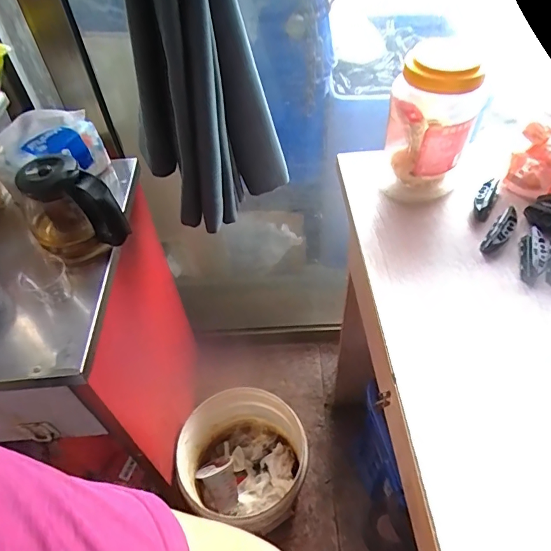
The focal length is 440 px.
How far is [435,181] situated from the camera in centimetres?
56.7

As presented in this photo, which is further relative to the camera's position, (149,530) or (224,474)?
(224,474)

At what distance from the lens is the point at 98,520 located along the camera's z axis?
0.232 metres

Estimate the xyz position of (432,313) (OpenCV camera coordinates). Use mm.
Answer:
(164, 39, 457)

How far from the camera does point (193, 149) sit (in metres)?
0.588

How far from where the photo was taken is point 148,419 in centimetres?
79.0

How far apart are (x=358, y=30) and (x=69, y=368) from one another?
1206 millimetres

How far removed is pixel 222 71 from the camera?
1.745 feet

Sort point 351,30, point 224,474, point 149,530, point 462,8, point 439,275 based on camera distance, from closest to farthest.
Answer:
1. point 149,530
2. point 439,275
3. point 224,474
4. point 351,30
5. point 462,8

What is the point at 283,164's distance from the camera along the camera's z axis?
2.272 ft

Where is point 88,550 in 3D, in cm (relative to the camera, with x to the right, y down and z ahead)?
(-9.2, 13.5, 21.5)

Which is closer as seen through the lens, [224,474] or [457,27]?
[224,474]

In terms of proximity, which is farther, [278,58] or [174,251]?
[174,251]

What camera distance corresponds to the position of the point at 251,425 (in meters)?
1.081

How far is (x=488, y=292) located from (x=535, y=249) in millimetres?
74

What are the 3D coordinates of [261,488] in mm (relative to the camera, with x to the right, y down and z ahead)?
(-33, 492, 1012)

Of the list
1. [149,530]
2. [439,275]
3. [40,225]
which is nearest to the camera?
[149,530]

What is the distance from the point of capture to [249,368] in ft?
4.150

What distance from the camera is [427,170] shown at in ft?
1.739

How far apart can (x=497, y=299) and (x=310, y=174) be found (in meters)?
0.722

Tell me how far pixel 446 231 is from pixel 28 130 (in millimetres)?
648

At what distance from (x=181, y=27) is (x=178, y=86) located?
6.6cm

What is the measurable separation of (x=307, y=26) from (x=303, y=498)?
1039mm
